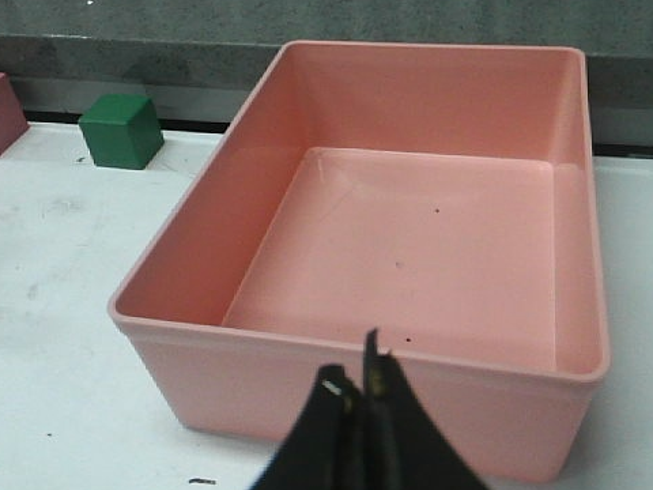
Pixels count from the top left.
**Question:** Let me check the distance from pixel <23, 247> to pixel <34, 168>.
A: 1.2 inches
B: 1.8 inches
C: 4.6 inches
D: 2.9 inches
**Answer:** C

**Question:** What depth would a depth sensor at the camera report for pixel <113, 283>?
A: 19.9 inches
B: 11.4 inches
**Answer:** A

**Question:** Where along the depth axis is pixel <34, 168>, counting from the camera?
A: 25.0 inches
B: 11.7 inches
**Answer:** A

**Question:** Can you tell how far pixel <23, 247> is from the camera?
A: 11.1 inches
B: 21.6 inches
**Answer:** B

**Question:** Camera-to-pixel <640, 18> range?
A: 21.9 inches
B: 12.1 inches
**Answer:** A

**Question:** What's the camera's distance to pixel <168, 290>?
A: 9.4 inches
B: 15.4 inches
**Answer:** B

